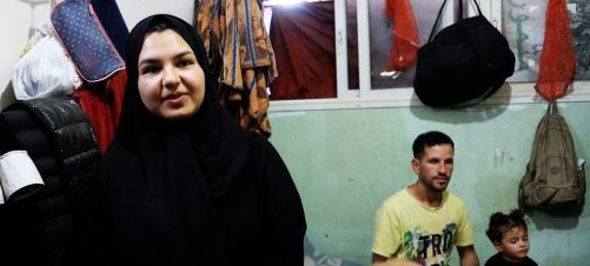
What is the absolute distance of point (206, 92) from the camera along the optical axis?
3.68 ft

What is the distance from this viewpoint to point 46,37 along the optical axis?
1.51m

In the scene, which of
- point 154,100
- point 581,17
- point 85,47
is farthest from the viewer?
point 581,17

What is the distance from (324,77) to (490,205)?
1.29m

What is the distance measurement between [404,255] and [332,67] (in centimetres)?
142

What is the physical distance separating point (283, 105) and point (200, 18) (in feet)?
2.97

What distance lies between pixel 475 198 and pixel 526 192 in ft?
0.94

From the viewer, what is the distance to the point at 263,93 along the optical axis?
2236mm

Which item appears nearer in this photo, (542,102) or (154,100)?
(154,100)

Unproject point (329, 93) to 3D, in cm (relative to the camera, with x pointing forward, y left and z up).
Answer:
(297, -23, 26)

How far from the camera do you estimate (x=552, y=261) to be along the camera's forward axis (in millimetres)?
2640

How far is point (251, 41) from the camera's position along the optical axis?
7.22 feet

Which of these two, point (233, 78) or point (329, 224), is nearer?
point (233, 78)

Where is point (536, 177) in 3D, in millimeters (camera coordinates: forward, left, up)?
(2497, -1333, -244)

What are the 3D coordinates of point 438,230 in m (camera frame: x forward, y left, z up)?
(1.98, -0.63, -0.43)

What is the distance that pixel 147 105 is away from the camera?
1070 millimetres

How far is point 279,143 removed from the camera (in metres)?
3.00

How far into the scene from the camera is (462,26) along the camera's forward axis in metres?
2.47

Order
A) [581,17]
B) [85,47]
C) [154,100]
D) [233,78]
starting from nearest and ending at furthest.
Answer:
[154,100]
[85,47]
[233,78]
[581,17]

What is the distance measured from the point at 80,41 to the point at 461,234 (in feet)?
5.83

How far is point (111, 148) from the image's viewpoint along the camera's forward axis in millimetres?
1128

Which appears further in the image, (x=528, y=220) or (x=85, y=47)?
(x=528, y=220)

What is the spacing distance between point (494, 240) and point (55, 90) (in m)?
2.03
